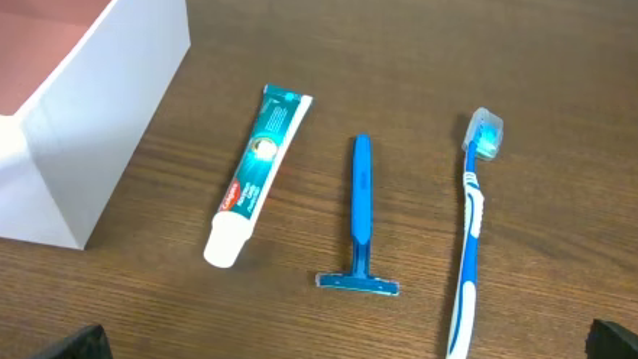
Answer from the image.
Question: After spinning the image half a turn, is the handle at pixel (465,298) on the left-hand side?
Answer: yes

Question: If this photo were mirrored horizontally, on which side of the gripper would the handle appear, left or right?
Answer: left

